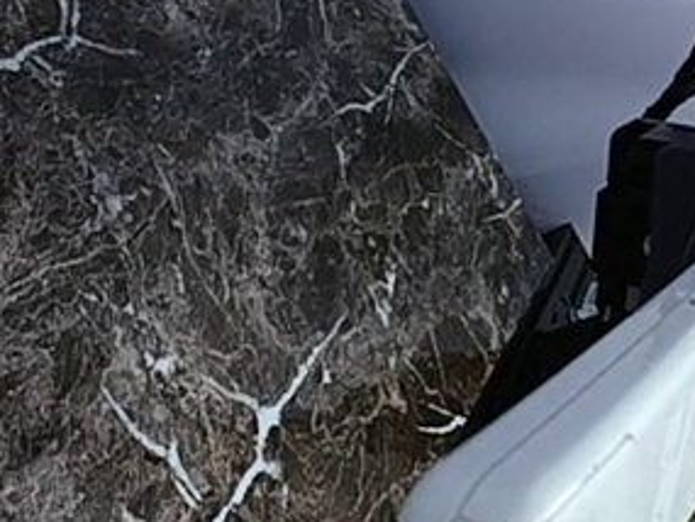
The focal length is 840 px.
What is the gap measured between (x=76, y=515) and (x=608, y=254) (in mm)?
234

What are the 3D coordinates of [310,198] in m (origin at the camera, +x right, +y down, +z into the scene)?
(-0.023, -0.039, 0.521)

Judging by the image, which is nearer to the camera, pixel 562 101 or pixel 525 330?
pixel 525 330

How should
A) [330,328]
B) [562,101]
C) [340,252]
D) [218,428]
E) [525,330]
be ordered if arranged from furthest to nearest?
[562,101] → [525,330] → [340,252] → [330,328] → [218,428]

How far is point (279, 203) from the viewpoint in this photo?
497 millimetres

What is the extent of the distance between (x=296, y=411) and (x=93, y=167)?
165mm

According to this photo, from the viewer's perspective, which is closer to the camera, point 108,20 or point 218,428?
point 218,428

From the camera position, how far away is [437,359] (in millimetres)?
569

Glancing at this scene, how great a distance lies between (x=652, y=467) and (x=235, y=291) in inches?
13.54

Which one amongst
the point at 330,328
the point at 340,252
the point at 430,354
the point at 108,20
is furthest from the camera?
the point at 430,354

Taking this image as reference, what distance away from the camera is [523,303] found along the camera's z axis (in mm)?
697

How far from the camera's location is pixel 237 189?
18.53 inches

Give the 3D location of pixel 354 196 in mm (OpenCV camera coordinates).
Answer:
(5, -43, 558)

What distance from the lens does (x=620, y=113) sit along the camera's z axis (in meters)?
0.760

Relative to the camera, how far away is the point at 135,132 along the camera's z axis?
424 millimetres

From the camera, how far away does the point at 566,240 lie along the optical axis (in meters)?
0.813

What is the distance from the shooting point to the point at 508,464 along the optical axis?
91mm

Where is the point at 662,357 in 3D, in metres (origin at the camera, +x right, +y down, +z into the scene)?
(0.047, 0.015, 0.119)

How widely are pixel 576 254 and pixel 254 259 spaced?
443mm

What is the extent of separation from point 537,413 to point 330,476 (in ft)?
1.191

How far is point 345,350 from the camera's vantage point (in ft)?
1.631

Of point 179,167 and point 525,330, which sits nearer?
point 179,167

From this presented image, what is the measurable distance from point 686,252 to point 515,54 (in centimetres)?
62.8
